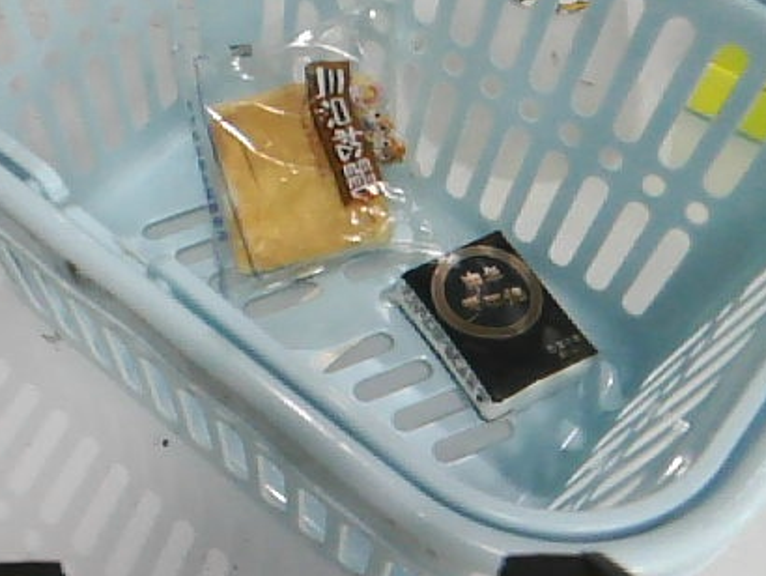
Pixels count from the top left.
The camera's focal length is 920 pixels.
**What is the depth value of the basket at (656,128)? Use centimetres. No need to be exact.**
I'd say 34 cm.

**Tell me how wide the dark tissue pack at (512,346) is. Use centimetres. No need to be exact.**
7 cm or so.

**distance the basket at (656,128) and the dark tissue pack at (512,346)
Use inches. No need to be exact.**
roughly 4 in

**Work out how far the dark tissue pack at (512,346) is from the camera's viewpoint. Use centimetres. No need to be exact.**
39 cm or so.

